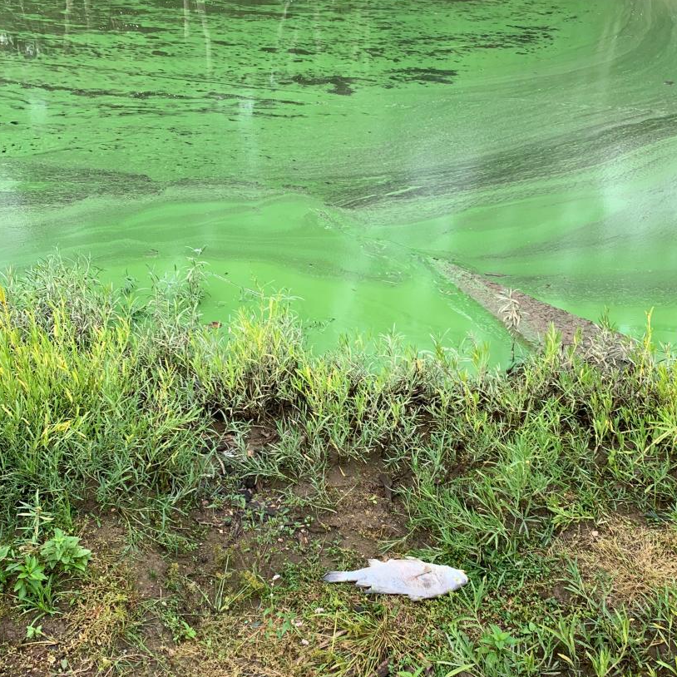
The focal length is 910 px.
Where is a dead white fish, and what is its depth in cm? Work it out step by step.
Location: (404, 577)
Endpoints: (325, 575), (466, 580)
Apparent span = √((466 − 325)² + (580 − 575)²) = 141 px
Real span ≈ 28.4 cm
Distance from the camera = focal length × real span / apparent span = 910 × 28.4 / 141 = 183.3 cm
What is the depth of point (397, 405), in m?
2.225
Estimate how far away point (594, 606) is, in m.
1.758
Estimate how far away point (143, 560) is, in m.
1.843
